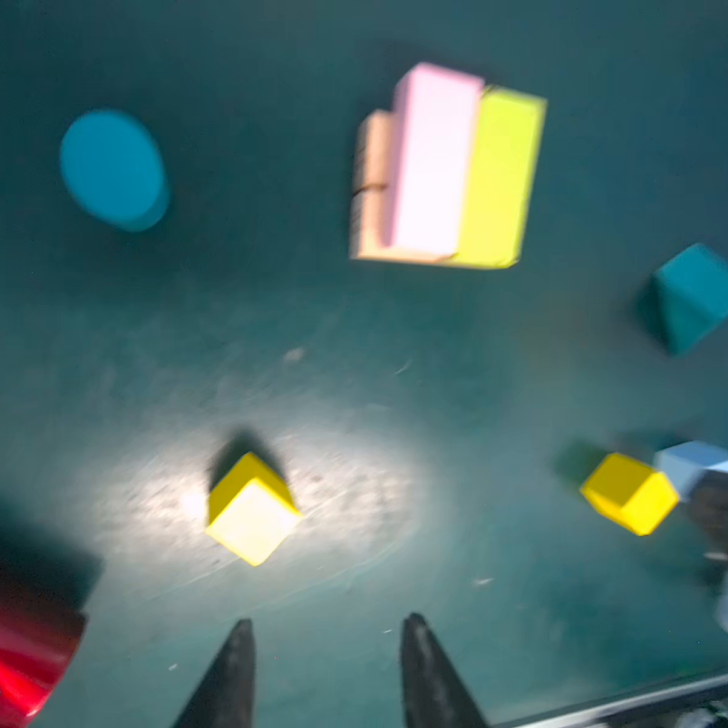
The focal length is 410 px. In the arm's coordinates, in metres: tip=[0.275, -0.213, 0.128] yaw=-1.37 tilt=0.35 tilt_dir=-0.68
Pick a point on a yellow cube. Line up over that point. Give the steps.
Yellow cube: at (256, 514)
Where the gripper would land: (264, 469)
Offset right in the picture ≈ -0.004 m
Offset up in the picture ≈ -0.015 m
Picture right, in the arm's axes = (cos(yaw), sin(yaw)) = (cos(-1.37), sin(-1.37)) = (0.199, -0.980)
Picture up, in the arm's axes = (-sin(yaw), cos(yaw)) = (0.980, 0.199)
Move = offset right × picture right + offset up × picture up = -0.004 × (0.199, -0.980) + (-0.015) × (0.980, 0.199) = (-0.015, 0.001) m
Target = tip + move = (0.275, -0.213) + (-0.015, 0.001) = (0.260, -0.212) m
Distance to move = √((-0.015)² + 0.001²) = 0.015 m
Lined up already (within 0.02 m)? 0.015 < 0.02, so yes
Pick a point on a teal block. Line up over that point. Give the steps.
Teal block: at (705, 289)
Where the gripper would land: (264, 469)
Offset right in the picture ≈ 0.255 m
Offset up in the picture ≈ 0.075 m
Picture right, in the arm's axes = (cos(yaw), sin(yaw)) = (cos(-1.37), sin(-1.37)) = (0.199, -0.980)
Picture up, in the arm's axes = (-sin(yaw), cos(yaw)) = (0.980, 0.199)
Move = offset right × picture right + offset up × picture up = 0.255 × (0.199, -0.980) + 0.075 × (0.980, 0.199) = (0.124, -0.235) m
Target = tip + move = (0.275, -0.213) + (0.124, -0.235) = (0.399, -0.448) m
Distance to move = √(0.124² + (-0.235)²) = 0.266 m
Lined up already (within 0.02 m)? 0.266 ≥ 0.02, so no
